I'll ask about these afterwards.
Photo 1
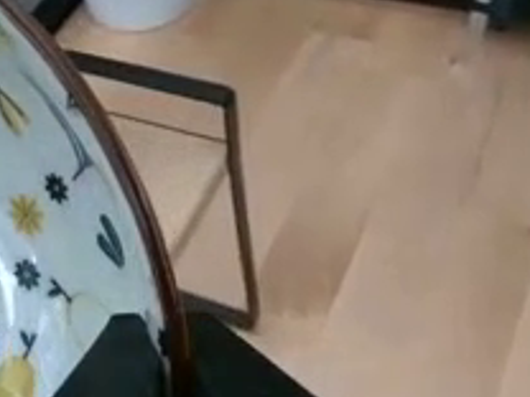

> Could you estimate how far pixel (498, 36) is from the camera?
Approximately 25.7 inches.
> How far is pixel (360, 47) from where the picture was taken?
Estimated at 25.7 inches.
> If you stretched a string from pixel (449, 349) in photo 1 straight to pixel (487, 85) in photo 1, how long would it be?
Estimated: 8.5 inches.
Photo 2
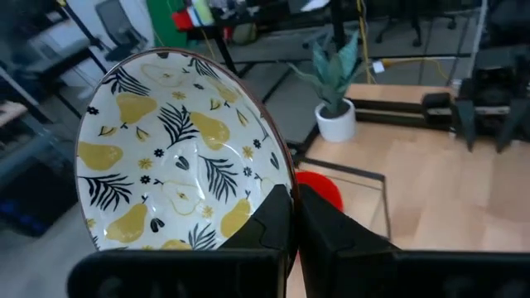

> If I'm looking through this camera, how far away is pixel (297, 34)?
The camera is 149.6 inches from pixel (297, 34).
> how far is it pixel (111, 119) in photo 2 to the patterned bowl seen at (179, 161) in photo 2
Looks like 1.7 inches.
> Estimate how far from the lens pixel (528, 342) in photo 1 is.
Estimated at 19.2 inches.
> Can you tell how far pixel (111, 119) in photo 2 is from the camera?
Its depth is about 5.8 inches.
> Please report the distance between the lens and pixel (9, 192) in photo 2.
Roughly 76.6 inches.
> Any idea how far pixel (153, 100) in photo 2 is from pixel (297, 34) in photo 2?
roughly 158.9 inches
